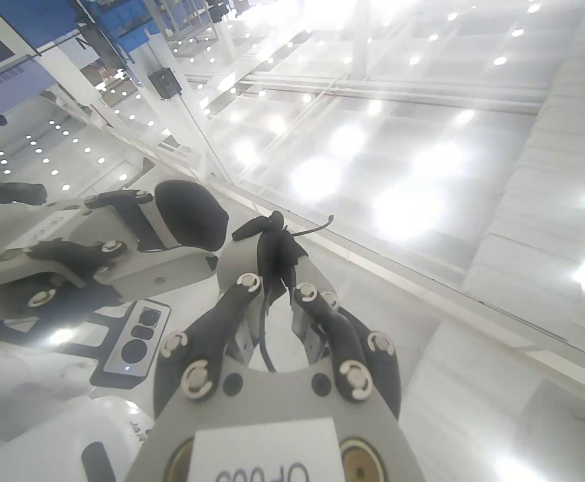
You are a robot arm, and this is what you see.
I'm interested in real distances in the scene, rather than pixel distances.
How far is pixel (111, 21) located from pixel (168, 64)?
0.45 m
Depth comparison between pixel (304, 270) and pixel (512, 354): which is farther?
pixel (512, 354)
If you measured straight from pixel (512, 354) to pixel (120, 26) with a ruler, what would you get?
4.60 m
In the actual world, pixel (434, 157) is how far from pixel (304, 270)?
3.78 m
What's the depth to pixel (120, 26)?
1.71 m
